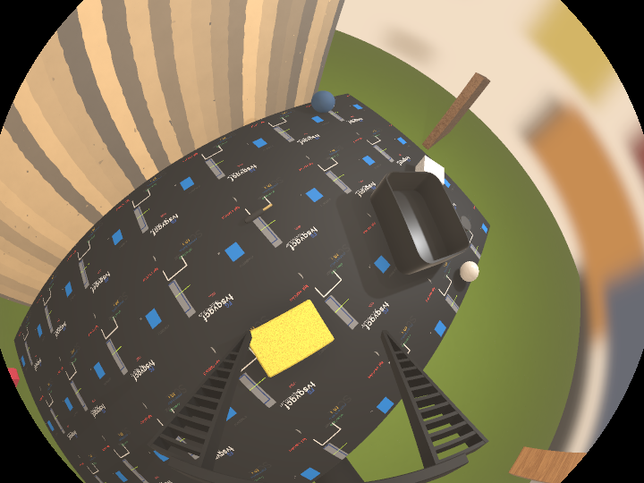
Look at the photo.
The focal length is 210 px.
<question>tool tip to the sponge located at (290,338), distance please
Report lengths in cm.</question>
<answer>9.6 cm</answer>
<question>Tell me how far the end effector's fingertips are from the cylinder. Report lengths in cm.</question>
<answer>40.9 cm</answer>
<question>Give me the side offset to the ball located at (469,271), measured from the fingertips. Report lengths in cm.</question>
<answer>Right by 28.3 cm</answer>
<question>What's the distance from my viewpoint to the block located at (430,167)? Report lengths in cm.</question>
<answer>39.5 cm</answer>
